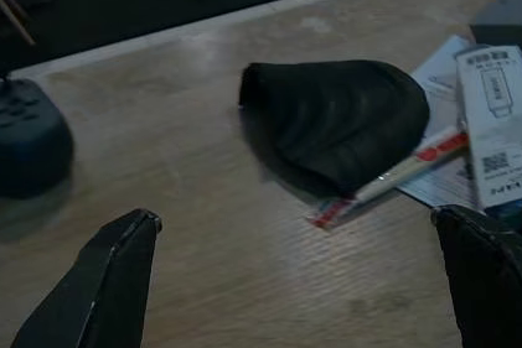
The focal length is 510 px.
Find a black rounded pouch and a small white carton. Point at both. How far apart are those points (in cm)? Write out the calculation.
Black rounded pouch: at (339, 118), depth ≈ 27.2 cm
Small white carton: at (506, 124), depth ≈ 22.2 cm
Offset across the image ≈ 6.6 cm
Depth offset = 27.2 - 22.2 = 5.0 cm
Distance = sqrt(offset across the image^2 + depth offset^2) = sqrt(6.6^2 + 5.0^2) = 8.3 cm
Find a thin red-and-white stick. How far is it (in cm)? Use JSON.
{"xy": [388, 180], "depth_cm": 24.3}
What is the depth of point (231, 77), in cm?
34.1
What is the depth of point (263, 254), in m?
0.220
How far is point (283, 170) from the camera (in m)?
0.263
